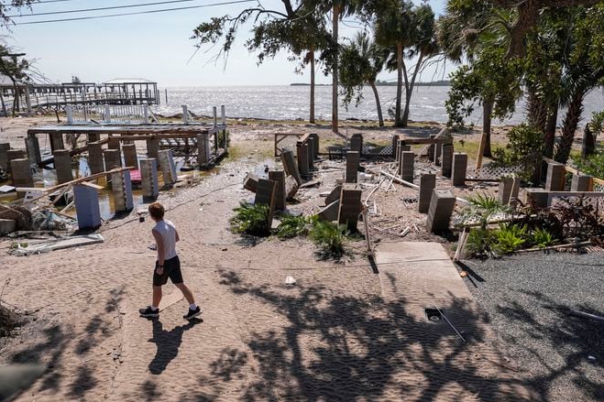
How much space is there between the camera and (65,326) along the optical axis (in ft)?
20.6

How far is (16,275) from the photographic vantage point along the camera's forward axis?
8.20m

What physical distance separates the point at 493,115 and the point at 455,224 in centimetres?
253

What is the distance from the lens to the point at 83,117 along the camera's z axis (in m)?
38.6

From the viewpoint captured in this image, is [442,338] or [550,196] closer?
[442,338]

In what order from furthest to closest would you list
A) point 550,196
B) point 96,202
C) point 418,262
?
1. point 96,202
2. point 550,196
3. point 418,262

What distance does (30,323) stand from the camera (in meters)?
6.31

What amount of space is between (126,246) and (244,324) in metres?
5.05

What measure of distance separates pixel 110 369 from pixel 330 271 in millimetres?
4116

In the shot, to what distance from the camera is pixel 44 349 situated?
569 centimetres

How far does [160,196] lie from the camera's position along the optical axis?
16623 millimetres

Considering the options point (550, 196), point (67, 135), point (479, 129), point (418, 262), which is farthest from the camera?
point (479, 129)

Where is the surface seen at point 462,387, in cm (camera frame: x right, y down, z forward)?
(162, 189, 498)

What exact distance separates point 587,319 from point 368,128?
107 ft

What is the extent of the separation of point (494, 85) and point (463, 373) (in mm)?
5602

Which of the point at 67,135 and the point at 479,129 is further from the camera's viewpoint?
the point at 479,129

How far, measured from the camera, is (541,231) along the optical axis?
967 cm

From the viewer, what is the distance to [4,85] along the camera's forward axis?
57.4 meters

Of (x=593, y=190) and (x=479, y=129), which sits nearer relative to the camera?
(x=593, y=190)

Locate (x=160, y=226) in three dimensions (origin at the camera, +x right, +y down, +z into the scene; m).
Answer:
(-1.84, 0.34, 6.54)

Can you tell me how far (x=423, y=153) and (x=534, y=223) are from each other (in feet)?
44.9

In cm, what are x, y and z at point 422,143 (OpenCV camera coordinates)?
(488, -232, 2018)

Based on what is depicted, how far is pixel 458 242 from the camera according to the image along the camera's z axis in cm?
939
